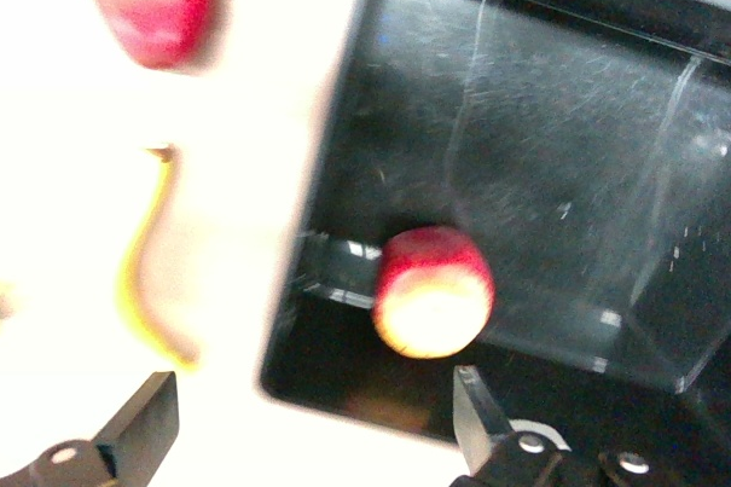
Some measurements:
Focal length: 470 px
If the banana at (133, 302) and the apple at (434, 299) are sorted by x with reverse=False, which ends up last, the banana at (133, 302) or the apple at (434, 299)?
the apple
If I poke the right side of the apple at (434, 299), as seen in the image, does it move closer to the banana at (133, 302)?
yes
